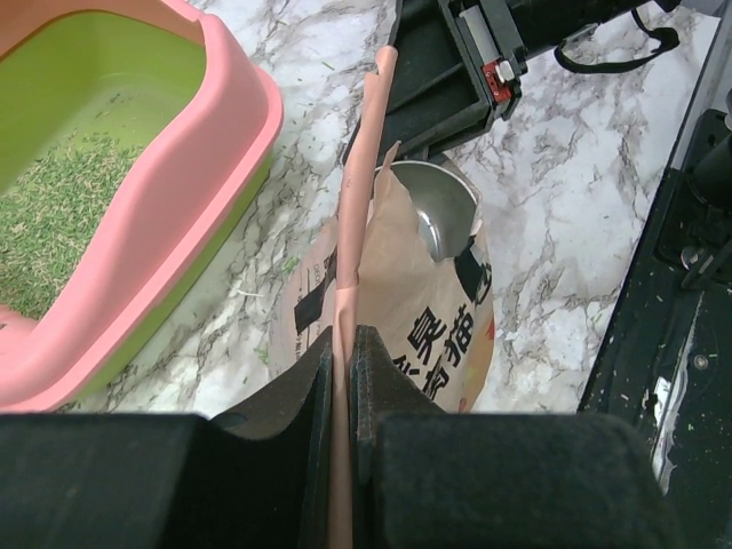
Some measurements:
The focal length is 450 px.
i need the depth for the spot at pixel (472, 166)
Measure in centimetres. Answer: 46.3
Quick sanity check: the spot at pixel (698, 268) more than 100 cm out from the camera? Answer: No.
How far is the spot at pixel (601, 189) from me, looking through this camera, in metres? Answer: 0.452
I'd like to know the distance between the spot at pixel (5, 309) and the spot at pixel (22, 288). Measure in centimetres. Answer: 9.4
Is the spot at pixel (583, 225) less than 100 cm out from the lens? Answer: Yes.
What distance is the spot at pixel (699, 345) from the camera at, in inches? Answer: 15.3
